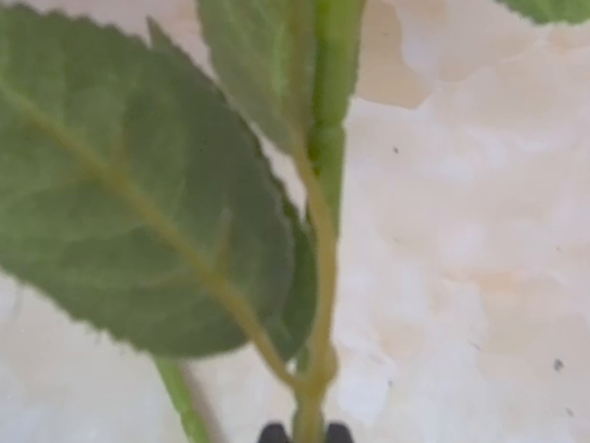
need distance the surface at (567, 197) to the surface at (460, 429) Approx. 6.4 centimetres
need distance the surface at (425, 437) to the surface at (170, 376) Approx. 6.8 centimetres
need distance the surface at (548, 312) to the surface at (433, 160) Approx. 4.9 centimetres
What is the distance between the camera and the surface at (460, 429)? Approx. 16.9 centimetres
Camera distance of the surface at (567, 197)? Approx. 15.8 centimetres
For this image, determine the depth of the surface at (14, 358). Approx. 15.9 centimetres
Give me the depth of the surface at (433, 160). Approx. 15.5 centimetres
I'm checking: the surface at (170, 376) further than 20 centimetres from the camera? No
